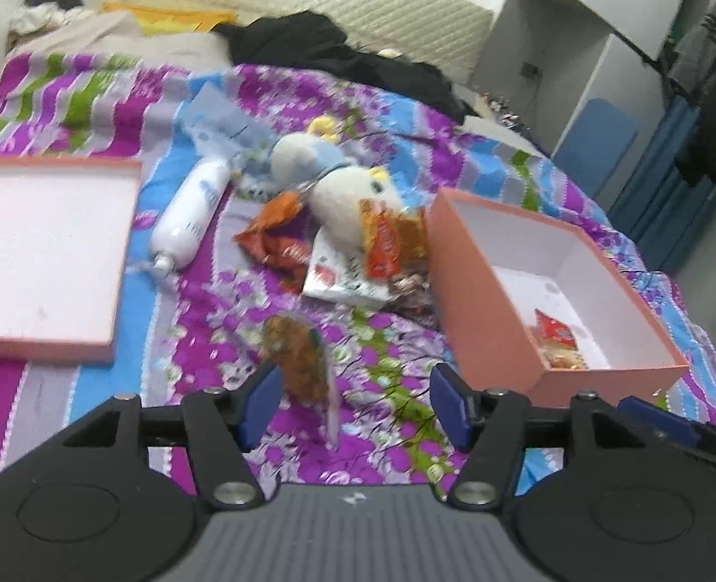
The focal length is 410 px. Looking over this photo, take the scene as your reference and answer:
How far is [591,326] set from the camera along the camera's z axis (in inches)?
24.36

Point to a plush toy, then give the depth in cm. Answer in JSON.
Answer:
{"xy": [336, 185], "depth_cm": 51.4}

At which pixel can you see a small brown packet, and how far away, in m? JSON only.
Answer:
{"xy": [303, 360], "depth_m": 0.351}

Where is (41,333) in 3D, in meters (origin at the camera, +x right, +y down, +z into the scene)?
(-0.308, 0.044, 0.308)

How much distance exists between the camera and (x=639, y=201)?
83.31 inches

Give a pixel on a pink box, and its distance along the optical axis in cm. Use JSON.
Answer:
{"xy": [489, 284], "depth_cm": 43.0}

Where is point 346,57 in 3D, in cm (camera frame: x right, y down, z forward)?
(-3.1, -61.3, 94.9)

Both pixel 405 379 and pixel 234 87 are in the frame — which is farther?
pixel 234 87

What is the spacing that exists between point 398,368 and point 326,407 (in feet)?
0.384

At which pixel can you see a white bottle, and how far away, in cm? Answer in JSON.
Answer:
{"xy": [191, 215], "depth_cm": 44.9}

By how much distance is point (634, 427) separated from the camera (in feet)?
0.247

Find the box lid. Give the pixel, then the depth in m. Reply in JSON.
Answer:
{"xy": [25, 251], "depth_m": 0.365}

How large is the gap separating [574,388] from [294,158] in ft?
1.497

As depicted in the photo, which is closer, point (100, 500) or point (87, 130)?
point (100, 500)

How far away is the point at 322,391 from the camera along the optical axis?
1.157 ft

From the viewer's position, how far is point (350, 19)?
166.3cm

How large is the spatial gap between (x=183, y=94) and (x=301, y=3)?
4.466 feet

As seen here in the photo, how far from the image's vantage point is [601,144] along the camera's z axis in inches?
64.28

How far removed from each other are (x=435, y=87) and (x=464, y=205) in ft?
2.110

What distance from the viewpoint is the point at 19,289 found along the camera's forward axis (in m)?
0.328

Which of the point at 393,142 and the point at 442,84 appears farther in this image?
the point at 442,84

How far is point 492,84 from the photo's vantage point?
2.028 m
